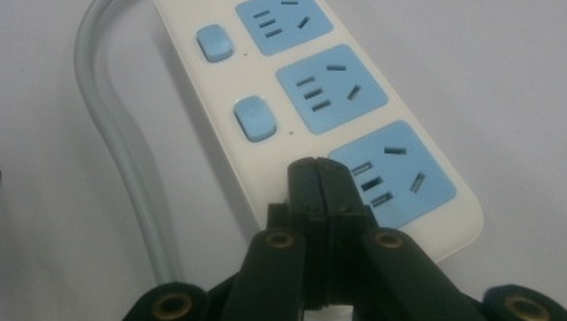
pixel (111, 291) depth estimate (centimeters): 13
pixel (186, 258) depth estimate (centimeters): 13
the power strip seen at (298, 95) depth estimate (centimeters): 13
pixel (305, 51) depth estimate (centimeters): 14
